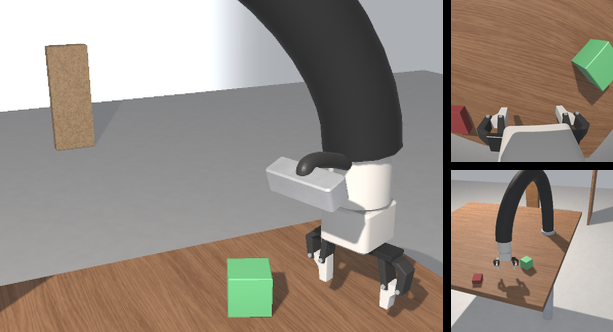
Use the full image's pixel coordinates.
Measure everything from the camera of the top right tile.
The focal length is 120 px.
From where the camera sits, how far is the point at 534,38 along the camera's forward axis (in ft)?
0.51

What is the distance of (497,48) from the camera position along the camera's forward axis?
156 mm

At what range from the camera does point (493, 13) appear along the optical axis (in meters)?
0.14

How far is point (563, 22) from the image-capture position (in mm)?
149

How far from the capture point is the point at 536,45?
6.24 inches

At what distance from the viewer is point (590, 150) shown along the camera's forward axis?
0.26 meters

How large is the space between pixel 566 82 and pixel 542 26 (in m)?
0.09

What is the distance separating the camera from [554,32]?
15.3 centimetres

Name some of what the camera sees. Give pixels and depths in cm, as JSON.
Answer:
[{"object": "cube", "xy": [598, 63], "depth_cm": 12.5}, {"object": "block", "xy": [457, 119], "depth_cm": 17.2}]

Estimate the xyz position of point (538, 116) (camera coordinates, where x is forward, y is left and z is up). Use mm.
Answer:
(201, -11, -61)

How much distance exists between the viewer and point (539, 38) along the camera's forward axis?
0.15m

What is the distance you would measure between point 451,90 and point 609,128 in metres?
0.34

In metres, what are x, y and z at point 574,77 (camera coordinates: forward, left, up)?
(0.179, -0.066, 0.004)
